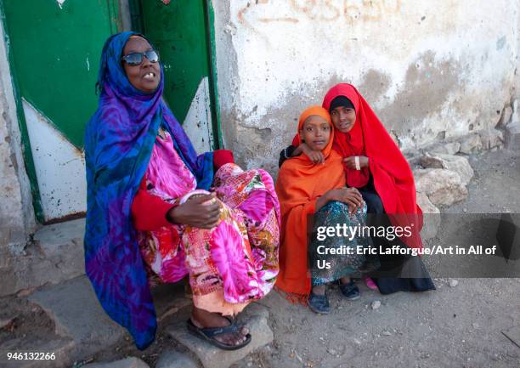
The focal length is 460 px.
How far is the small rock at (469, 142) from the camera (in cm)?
470.3
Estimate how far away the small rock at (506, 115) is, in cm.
502.0
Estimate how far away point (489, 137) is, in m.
4.879
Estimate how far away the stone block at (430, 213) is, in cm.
345.1
